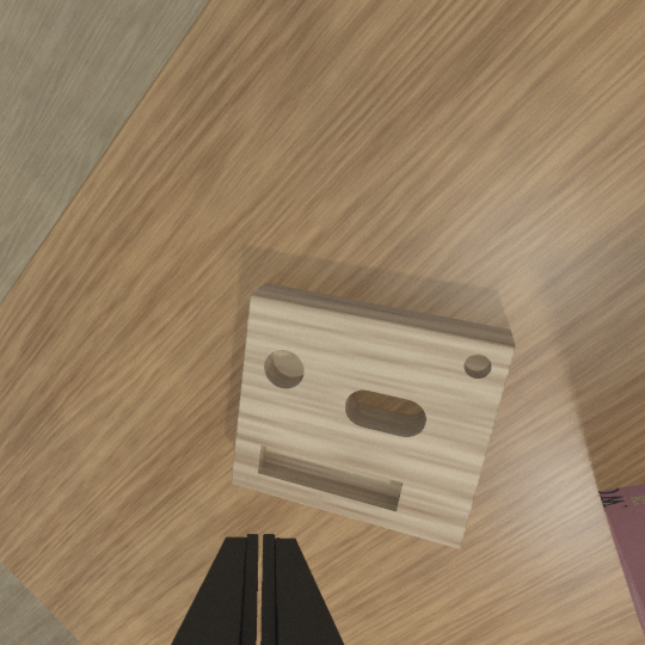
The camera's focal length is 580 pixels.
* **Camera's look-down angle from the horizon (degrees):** 69 deg
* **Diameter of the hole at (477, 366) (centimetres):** 1.0 cm
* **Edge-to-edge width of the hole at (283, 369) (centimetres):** 1.8 cm
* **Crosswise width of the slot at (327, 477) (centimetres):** 1.5 cm
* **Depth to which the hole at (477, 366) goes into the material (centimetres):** 0.8 cm
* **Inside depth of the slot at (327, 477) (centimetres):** 1.1 cm
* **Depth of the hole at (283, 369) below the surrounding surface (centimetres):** 1.3 cm
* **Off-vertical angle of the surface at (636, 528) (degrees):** 0 deg
